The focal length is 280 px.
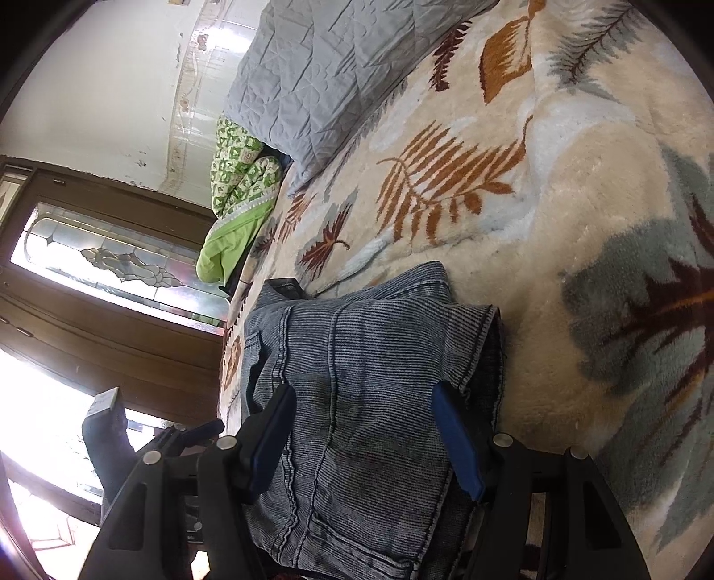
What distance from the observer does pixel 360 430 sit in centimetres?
12.2

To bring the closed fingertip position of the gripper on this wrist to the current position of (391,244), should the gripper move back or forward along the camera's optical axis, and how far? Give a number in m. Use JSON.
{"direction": "forward", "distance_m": 0.068}

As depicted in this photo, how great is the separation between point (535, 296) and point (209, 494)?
0.124m

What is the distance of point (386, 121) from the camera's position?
0.287m

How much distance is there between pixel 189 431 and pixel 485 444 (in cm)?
28.8

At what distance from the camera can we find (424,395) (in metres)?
0.110

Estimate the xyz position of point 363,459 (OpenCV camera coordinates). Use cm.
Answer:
(0.0, 6.7, 11.5)

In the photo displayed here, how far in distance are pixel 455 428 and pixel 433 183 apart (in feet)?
0.553

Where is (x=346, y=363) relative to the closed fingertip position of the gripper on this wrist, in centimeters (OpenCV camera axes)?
(-0.8, -1.3, 0.0)

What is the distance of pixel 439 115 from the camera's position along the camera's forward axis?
0.647ft

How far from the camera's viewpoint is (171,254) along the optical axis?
40.37 inches

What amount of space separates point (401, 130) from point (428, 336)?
0.812ft

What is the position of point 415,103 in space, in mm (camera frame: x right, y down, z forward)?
(61, -240, 239)

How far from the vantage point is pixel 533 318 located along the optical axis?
0.293ft

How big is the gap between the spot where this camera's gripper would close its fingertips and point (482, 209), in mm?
117

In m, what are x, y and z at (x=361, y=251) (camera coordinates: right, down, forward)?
(-0.001, -0.052, 0.220)

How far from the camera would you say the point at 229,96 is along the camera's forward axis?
0.436 m

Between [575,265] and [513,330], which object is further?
[513,330]

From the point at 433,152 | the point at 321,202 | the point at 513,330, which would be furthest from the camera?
the point at 321,202

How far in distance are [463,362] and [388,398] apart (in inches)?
1.50

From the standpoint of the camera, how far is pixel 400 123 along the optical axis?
254 millimetres

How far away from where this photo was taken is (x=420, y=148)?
20.9cm

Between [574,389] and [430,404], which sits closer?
[574,389]

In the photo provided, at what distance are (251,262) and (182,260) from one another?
0.676 meters

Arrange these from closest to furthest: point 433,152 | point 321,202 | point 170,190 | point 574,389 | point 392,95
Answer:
1. point 574,389
2. point 433,152
3. point 392,95
4. point 321,202
5. point 170,190

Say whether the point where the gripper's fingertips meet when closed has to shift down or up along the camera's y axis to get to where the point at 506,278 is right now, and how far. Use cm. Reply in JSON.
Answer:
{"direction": "up", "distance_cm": 5.4}

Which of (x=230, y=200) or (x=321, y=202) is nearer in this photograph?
(x=321, y=202)
